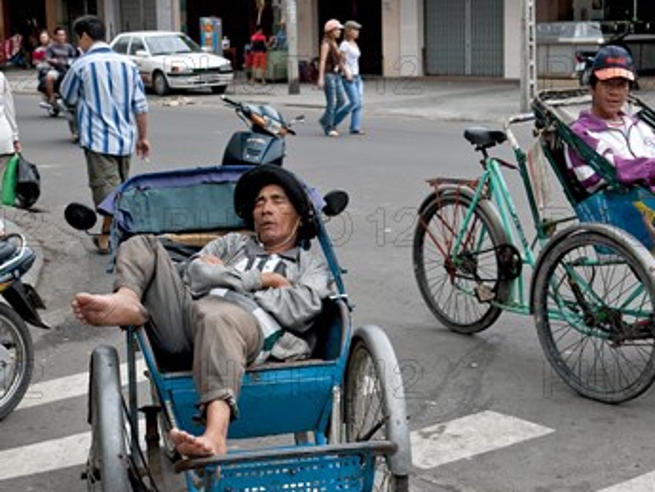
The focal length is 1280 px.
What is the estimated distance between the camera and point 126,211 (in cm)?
529

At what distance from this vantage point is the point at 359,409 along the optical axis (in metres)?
4.80

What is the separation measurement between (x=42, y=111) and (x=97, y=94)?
17.5 meters

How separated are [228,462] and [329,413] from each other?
66 cm

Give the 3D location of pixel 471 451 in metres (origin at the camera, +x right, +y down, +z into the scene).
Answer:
(0.67, 0.95, 5.85)

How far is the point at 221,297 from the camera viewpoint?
15.4 ft

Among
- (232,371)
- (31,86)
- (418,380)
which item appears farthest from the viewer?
(31,86)

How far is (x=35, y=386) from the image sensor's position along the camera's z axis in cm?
717

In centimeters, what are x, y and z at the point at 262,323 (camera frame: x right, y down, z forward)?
(-23, 28, 458)

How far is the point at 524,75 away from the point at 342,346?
18.4 m

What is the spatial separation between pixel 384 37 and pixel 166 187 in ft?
93.6

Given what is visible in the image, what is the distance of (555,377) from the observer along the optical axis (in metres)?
6.95

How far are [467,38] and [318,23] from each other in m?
6.61

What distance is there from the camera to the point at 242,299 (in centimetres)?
467

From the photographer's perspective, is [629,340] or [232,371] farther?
[629,340]

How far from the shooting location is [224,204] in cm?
555

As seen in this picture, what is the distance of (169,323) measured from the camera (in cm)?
462

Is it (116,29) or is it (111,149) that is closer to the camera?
(111,149)

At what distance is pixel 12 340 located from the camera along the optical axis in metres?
6.47

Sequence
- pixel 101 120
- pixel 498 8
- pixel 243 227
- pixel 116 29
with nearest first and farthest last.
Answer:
pixel 243 227 → pixel 101 120 → pixel 498 8 → pixel 116 29

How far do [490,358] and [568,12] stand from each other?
22.6 m

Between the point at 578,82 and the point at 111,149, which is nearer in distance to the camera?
the point at 111,149

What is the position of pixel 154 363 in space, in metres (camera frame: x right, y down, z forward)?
(-0.61, 0.41, 4.49)
